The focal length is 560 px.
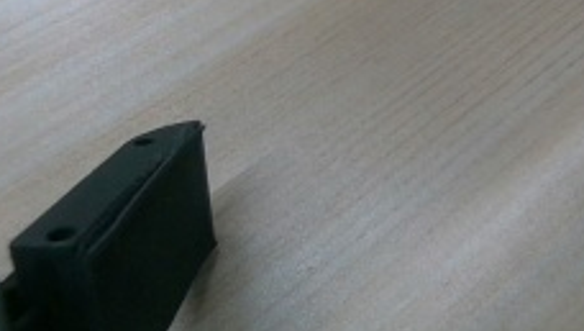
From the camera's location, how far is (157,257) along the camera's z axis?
0.078 m

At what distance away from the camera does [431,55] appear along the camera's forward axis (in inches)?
4.72

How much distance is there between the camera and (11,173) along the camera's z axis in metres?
0.121

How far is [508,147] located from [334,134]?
0.118 feet

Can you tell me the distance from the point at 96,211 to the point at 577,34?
0.105 metres

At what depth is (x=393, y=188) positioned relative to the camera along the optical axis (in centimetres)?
10.9

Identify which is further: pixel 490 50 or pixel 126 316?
pixel 490 50

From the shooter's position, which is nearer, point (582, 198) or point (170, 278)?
point (170, 278)

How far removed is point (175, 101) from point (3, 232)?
1.56 inches

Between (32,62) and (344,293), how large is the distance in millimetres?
86

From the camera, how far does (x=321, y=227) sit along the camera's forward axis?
0.108 meters

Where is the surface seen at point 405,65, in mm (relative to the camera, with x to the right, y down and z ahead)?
(25, -22, 120)

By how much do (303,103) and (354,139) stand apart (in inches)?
0.55

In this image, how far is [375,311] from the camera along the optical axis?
0.100 m

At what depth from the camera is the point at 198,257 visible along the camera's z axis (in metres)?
0.099

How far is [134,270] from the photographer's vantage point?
73 mm

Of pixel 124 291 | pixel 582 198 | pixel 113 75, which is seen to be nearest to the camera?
pixel 124 291

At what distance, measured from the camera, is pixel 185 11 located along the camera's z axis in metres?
0.133

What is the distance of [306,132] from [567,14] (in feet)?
0.221

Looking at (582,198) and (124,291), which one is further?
(582,198)

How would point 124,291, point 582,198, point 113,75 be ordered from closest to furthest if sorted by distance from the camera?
point 124,291 < point 582,198 < point 113,75

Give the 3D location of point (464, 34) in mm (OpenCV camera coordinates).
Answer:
(39, -30, 121)

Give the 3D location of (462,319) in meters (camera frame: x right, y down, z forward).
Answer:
(0.030, 0.027, 0.097)
